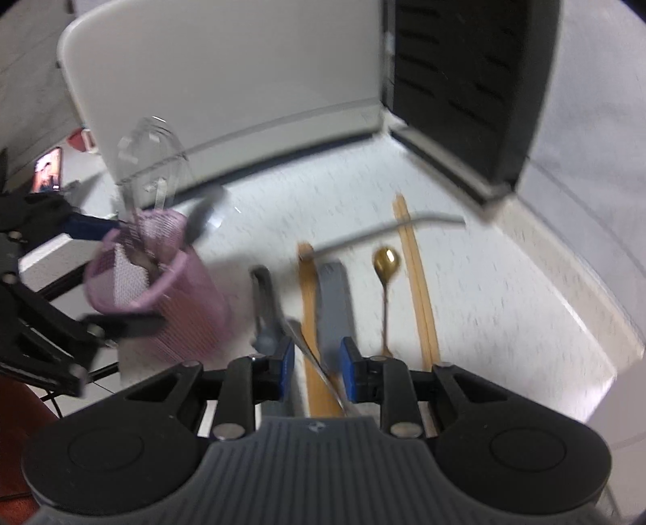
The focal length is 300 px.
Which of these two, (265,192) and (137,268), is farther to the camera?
(265,192)

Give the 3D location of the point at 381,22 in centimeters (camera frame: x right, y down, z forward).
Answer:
(8.1, -31.9, 28.4)

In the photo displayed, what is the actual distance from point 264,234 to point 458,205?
223 millimetres

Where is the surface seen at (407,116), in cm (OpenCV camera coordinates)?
(10.1, -17.4, 30.1)

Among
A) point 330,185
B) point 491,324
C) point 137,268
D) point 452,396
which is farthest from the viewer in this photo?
point 330,185

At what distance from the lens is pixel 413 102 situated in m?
0.278

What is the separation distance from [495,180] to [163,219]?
27.5 cm

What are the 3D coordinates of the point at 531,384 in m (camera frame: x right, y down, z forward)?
(0.173, 0.093, 0.189)

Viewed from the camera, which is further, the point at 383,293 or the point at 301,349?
the point at 383,293

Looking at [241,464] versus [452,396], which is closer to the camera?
[241,464]

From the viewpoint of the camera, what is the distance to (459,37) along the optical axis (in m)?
0.177

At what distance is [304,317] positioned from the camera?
24.7cm

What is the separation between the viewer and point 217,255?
301 millimetres

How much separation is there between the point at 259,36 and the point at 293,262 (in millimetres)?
253

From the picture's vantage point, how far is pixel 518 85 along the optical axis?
0.513ft

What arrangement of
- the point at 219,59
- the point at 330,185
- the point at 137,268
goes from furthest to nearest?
the point at 330,185, the point at 219,59, the point at 137,268

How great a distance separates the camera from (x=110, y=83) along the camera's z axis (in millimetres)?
211

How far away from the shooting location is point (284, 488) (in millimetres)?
39

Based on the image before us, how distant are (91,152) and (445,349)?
32.82 inches

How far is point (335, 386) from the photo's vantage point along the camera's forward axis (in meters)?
0.210

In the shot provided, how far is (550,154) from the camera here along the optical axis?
0.657 ft

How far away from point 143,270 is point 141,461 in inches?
6.90

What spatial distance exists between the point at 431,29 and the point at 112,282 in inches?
13.63
